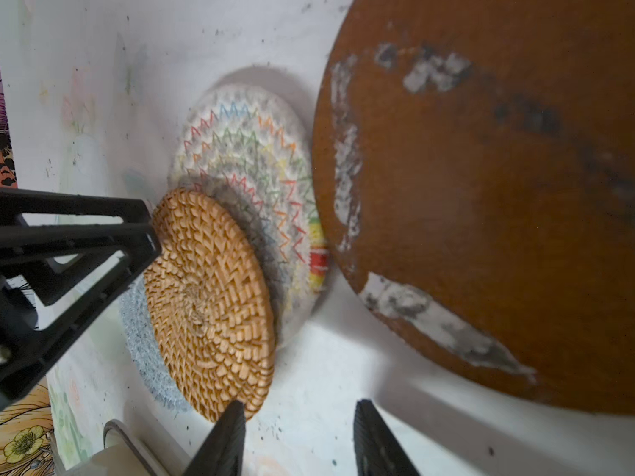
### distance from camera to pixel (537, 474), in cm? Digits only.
7.4

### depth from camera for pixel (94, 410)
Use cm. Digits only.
30.9

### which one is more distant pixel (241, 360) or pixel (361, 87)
pixel (241, 360)

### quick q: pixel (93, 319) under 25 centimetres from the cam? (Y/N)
Y

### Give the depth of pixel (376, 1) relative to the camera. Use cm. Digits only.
7.7

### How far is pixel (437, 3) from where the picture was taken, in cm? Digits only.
6.9

